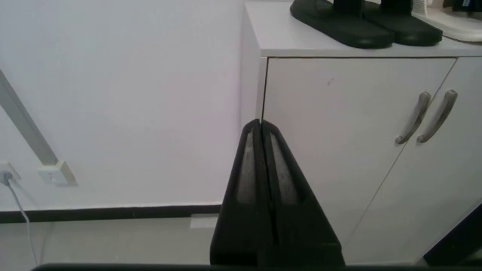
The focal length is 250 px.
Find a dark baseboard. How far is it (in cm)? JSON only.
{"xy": [164, 211], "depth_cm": 87.6}
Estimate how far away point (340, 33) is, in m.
0.290
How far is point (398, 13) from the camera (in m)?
0.349
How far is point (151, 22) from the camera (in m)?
0.501
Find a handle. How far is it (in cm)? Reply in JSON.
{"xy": [450, 96], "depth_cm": 33.1}
